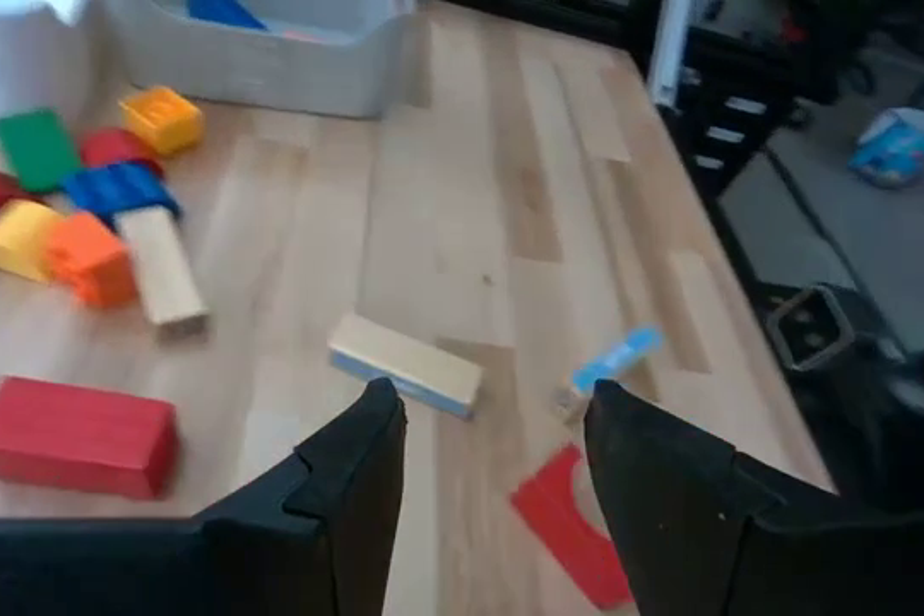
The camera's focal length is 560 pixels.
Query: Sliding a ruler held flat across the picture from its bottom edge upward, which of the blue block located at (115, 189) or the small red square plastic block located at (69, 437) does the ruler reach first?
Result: the small red square plastic block
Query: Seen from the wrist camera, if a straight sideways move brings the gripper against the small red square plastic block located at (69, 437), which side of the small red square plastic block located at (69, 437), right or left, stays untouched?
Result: left
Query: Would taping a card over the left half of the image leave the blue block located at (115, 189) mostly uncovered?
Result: no
